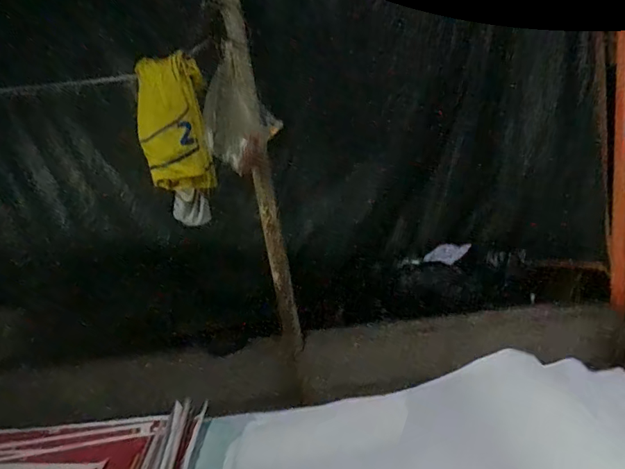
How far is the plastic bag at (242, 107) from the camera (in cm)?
136.7
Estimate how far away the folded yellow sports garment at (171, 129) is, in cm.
136.5
